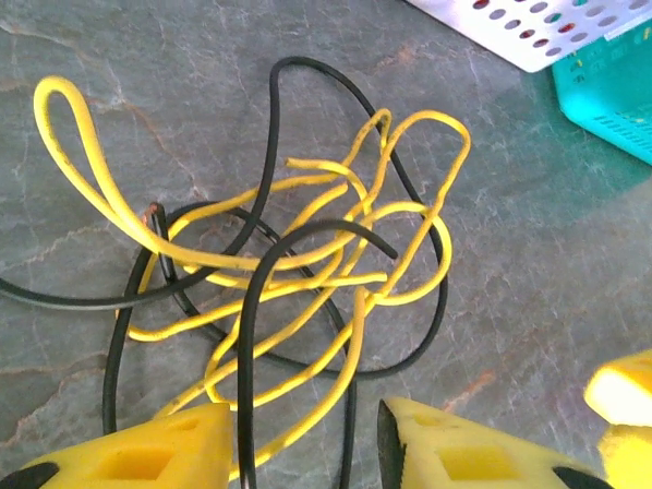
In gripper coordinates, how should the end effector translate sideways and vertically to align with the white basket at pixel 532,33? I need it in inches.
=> You'd move 5.4 inches right and 3.3 inches up.
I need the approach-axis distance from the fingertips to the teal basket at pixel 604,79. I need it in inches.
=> 9.3 inches forward.
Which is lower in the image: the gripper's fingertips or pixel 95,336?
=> The gripper's fingertips are lower in the image.
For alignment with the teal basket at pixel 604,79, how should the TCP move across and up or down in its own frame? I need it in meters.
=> Move the gripper 0.195 meters right and 0.059 meters up.
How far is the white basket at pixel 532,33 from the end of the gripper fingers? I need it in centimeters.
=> My estimate: 27.5 centimeters.
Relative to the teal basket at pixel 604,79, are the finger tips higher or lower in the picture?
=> The finger tips are lower in the picture.
